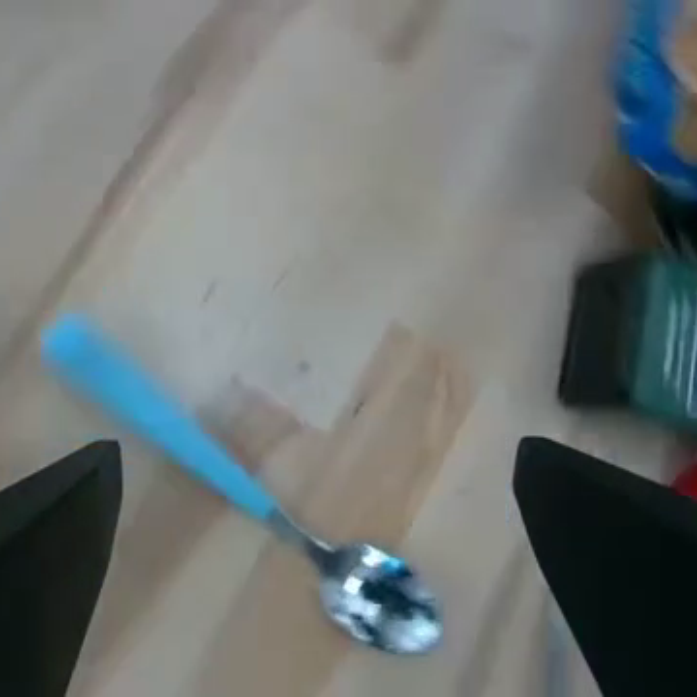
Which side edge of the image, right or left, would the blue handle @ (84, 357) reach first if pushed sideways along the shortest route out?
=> Left
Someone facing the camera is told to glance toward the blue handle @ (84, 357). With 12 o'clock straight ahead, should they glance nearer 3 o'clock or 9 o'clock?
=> 3 o'clock
